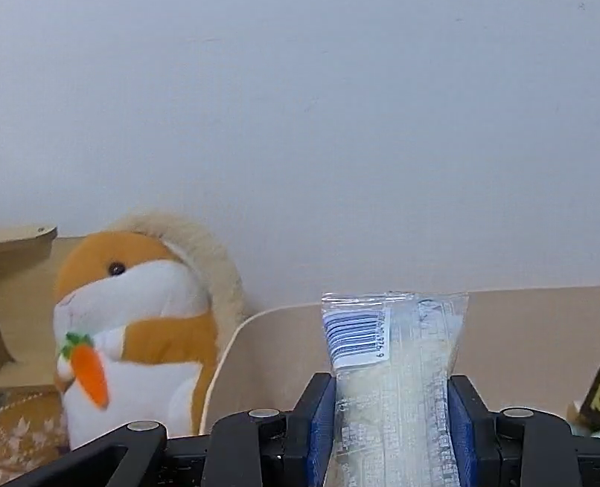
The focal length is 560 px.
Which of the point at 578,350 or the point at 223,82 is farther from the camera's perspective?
the point at 223,82

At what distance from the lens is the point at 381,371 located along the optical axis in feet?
0.47

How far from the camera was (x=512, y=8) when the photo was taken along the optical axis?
41.0cm

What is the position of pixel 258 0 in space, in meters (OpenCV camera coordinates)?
(-0.039, -0.197, 0.423)

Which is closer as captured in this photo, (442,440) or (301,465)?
(301,465)

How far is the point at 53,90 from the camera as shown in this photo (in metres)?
0.46

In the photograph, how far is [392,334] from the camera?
0.15 m

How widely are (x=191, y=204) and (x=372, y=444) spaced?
38.3 centimetres

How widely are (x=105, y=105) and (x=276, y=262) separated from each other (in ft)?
0.68

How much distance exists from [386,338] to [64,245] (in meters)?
0.38

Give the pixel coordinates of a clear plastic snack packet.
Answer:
[393,407]

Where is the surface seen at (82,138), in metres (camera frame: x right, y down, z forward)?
(-0.199, -0.094, 0.470)

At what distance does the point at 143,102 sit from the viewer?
0.46m

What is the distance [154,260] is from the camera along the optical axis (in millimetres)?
364

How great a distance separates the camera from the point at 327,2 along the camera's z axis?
0.42 metres

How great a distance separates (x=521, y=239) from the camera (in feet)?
1.56

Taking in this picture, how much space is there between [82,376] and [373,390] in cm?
26.0
